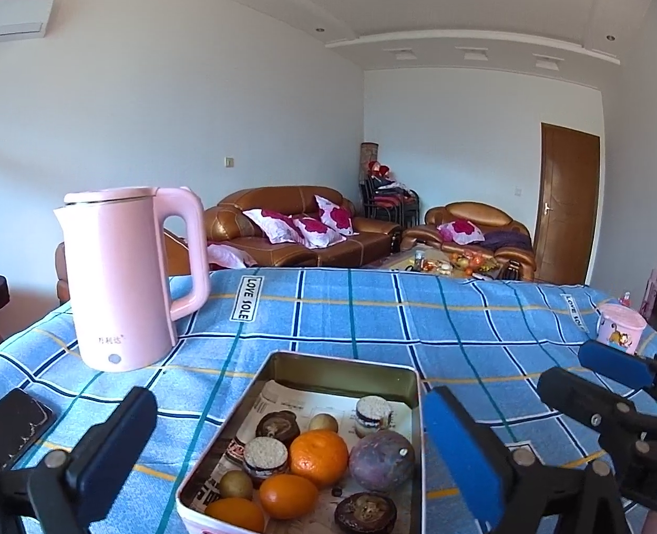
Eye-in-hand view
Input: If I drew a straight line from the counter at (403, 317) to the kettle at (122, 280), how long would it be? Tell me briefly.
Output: Roughly 38.1 centimetres in a straight line.
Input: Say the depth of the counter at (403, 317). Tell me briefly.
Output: It's about 46.4 centimetres away.
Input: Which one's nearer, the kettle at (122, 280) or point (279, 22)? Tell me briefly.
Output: The kettle at (122, 280) is closer.
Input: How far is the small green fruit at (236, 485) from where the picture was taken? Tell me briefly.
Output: I'd say 17.3 centimetres.
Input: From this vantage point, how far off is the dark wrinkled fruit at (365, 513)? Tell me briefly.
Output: Approximately 16.2 centimetres.
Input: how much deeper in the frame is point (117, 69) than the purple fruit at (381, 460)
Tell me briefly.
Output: That's about 143.1 centimetres.
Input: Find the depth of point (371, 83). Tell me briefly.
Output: Estimated at 433.9 centimetres.
